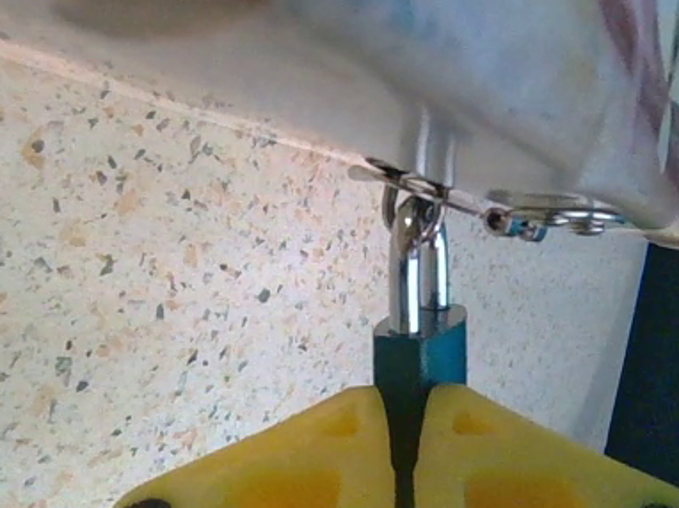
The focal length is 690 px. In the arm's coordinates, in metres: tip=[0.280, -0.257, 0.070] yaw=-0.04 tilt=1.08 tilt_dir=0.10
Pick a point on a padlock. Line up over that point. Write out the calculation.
Padlock: pixel (420, 341)
Going straight down, the gripper lands at: (106, 310)
Gap right in the image ≈ 0.000 m
Gap up in the image ≈ 0.013 m, ignoring height (the point only appears below the landing spot because of the viewpoint)
Image right, in the arm's axes = (cos(yaw), sin(yaw)) = (cos(-0.04), sin(-0.04)) = (0.999, -0.040)
Image up, in the arm's axes = (-sin(yaw), cos(yaw)) = (0.040, 0.999)
Move = gap right · image right + gap up · image up = 0.000 · (0.999, -0.040) + 0.013 · (0.040, 0.999) = (0.001, 0.013) m
Goal = tip + move = (0.280, -0.257) + (0.001, 0.013) = (0.281, -0.244) m
Distance to move = √(0.001² + 0.013²) = 0.013 m
Lined up before moving (within 0.02 m)? 0.013 < 0.02, so yes
